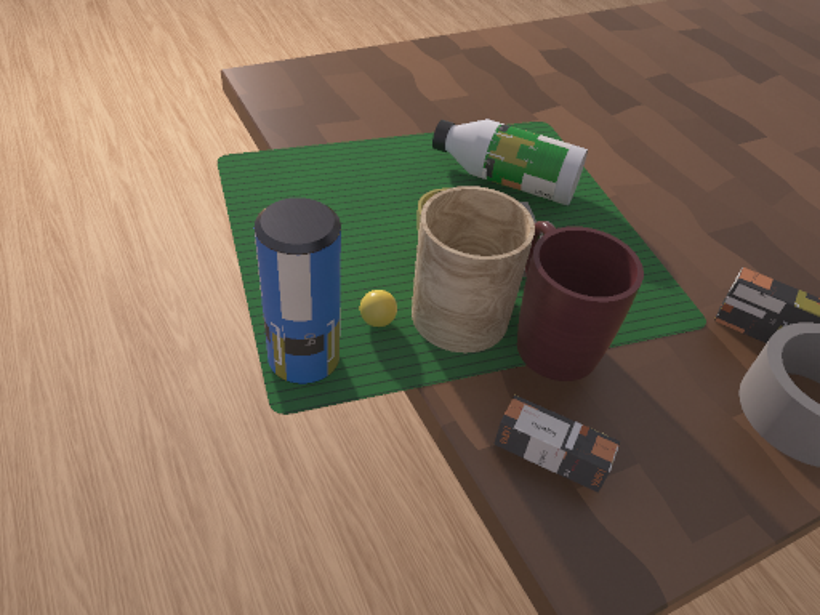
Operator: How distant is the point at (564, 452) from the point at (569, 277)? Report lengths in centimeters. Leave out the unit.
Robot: 15
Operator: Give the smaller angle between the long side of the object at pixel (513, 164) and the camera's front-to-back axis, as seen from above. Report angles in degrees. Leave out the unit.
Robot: 71
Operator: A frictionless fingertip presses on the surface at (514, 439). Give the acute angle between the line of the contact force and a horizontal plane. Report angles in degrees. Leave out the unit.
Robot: 0
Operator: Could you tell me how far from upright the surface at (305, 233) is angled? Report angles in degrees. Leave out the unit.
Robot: 90
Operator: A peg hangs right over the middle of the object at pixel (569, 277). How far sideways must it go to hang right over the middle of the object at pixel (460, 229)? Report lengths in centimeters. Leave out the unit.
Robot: 8
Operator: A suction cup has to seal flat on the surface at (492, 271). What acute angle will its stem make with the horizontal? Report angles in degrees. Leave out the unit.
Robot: 0
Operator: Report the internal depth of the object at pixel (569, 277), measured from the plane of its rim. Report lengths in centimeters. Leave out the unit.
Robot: 9
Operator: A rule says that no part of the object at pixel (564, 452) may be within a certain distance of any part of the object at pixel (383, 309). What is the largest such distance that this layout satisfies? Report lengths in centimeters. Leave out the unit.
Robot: 12
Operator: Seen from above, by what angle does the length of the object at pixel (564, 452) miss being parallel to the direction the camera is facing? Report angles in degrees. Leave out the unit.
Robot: 68
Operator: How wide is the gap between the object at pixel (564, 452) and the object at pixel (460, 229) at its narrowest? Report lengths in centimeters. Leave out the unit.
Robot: 6
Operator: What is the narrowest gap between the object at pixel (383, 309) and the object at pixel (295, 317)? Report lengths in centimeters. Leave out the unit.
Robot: 3
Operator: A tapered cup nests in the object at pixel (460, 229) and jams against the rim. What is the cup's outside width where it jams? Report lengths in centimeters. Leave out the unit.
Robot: 8
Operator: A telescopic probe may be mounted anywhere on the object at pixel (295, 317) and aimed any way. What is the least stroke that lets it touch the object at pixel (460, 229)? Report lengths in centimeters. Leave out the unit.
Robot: 6
